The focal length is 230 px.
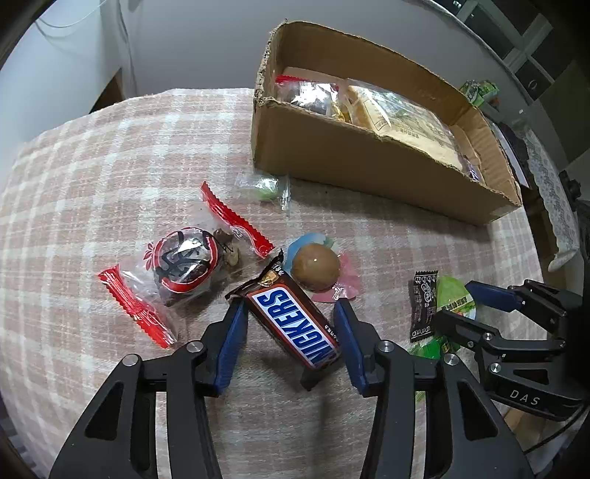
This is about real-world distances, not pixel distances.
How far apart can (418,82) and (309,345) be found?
29.8 centimetres

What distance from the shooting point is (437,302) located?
13.7cm

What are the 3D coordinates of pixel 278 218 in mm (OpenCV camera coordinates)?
(-8, -17, 145)

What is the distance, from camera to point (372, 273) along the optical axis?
14.7cm

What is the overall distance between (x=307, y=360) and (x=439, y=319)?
3.91 inches

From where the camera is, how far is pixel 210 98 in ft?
0.55

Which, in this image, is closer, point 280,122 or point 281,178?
point 280,122

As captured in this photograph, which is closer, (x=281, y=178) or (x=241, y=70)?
(x=281, y=178)

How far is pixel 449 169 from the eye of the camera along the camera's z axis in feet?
0.36

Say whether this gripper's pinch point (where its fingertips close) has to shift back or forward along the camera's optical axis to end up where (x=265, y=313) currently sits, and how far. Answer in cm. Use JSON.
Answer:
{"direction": "back", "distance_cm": 2.3}

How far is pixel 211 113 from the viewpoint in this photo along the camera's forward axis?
0.16 metres

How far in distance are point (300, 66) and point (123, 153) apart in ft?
0.66

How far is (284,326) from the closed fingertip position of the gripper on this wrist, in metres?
0.02

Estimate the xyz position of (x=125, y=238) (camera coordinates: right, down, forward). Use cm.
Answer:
(-10.7, -0.4, 11.9)

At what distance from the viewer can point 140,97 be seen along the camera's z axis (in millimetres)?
151

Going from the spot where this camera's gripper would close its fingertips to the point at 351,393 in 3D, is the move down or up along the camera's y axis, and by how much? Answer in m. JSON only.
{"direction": "down", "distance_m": 0.059}

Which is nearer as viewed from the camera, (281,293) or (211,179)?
(281,293)

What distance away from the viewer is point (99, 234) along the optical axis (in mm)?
116

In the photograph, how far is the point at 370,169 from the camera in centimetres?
13.0

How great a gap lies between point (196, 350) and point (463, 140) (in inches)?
13.77

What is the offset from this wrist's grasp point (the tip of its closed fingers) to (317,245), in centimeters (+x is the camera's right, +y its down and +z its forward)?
(1.6, -3.4, 0.0)

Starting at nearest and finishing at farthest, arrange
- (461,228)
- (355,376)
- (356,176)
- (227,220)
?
1. (355,376)
2. (227,220)
3. (356,176)
4. (461,228)

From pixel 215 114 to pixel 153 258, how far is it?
136 millimetres

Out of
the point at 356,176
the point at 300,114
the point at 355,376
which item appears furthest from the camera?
the point at 356,176

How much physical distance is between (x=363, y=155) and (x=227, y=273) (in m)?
0.10

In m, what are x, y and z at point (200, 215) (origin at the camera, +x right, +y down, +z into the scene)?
(-0.057, -0.018, 0.135)

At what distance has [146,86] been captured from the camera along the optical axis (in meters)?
0.44
